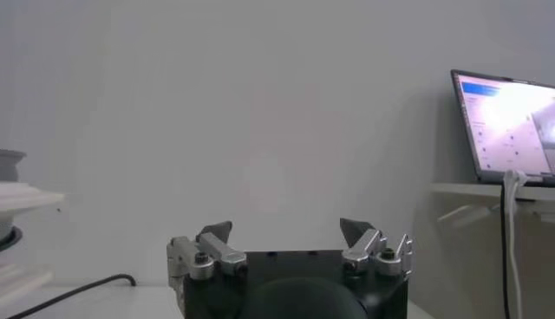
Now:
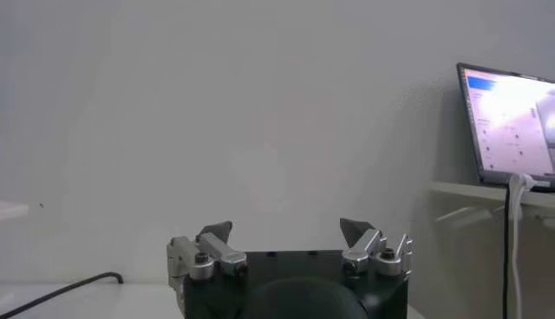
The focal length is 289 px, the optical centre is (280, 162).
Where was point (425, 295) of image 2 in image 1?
[430, 295]
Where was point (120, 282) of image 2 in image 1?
[133, 284]
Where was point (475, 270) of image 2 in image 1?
[479, 271]
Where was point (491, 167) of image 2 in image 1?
[488, 167]
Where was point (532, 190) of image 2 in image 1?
[525, 185]
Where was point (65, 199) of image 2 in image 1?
[81, 205]
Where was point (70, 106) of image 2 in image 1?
[87, 116]
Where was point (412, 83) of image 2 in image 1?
[409, 90]
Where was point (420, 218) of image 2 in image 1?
[422, 219]
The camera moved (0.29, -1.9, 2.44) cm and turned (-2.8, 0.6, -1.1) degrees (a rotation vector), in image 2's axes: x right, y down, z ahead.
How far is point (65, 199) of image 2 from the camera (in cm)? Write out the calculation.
Same point in image 1: (81, 205)
Lens distortion: small
Without the rotation = (81, 205) rotated by (2.8, -0.6, 1.1) degrees = (77, 187)
Disparity in x = 77 − 65 = 12 px
Pixels from centre = 77 − 280 = -203 px
Depth = (focal length × move right − pixels from centre × move ahead) / disparity = (289 × 0.29 − (-203) × 2.44) / 12 = (83.81 − (-495.32)) / 12 = 579.13 / 12 = 48.3 cm
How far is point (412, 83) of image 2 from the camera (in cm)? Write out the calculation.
Same point in image 1: (409, 90)
Lens distortion: small
Without the rotation = (409, 90) rotated by (2.8, -0.6, 1.1) degrees = (409, 78)
Disparity in y = 78 − 83 = -5 px, too small to triangulate
Depth ≈ 59.6 cm
